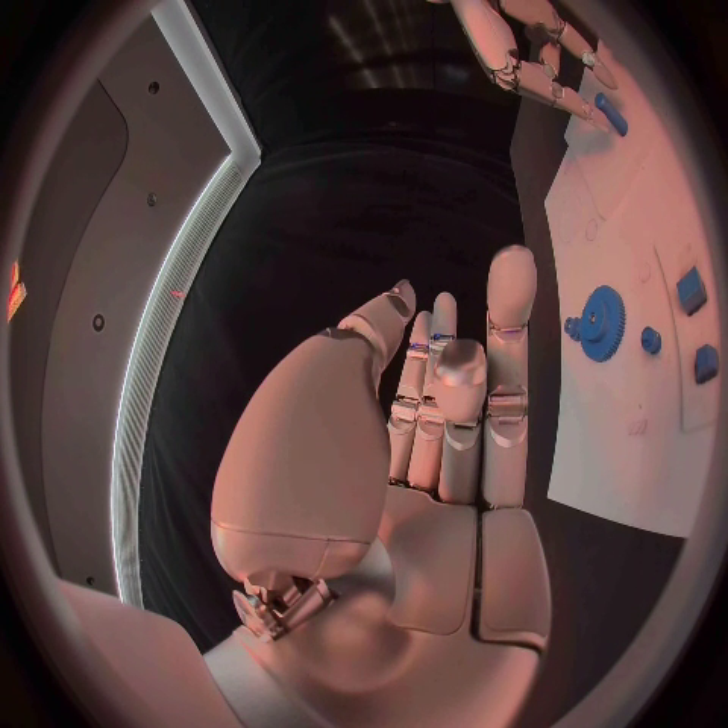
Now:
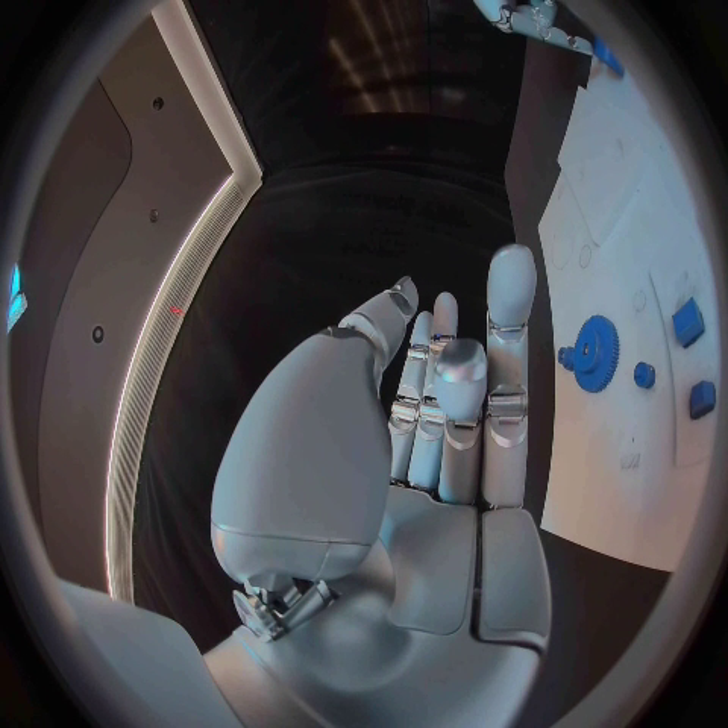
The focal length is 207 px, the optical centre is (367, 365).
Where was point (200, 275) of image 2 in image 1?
[200, 257]
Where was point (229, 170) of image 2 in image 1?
[228, 150]
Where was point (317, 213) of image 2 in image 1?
[318, 190]
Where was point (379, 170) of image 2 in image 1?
[382, 147]
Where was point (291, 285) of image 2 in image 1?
[293, 263]
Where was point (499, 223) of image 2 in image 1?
[505, 202]
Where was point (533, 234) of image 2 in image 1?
[539, 210]
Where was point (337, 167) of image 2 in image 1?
[338, 144]
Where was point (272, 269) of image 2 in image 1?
[273, 247]
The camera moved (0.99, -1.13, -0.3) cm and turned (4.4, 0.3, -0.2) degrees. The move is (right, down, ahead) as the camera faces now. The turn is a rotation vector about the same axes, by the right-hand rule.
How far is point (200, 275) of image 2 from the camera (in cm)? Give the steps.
Same point in image 1: (200, 257)
Lens distortion: too large to triangulate
Estimated depth ≈ 108.1 cm
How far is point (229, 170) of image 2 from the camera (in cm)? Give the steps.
Same point in image 1: (228, 150)
Lens distortion: too large to triangulate
Estimated depth ≈ 111.4 cm
